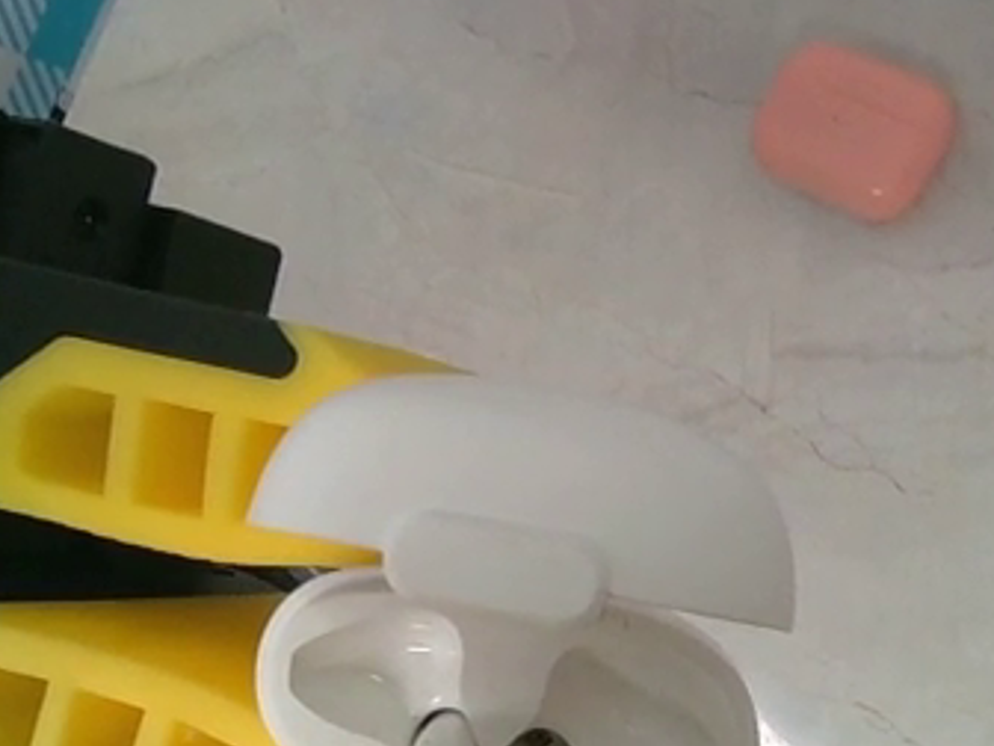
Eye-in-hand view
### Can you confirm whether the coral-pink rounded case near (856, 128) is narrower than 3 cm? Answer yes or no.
No.

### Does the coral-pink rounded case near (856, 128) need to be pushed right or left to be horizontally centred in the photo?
Left.

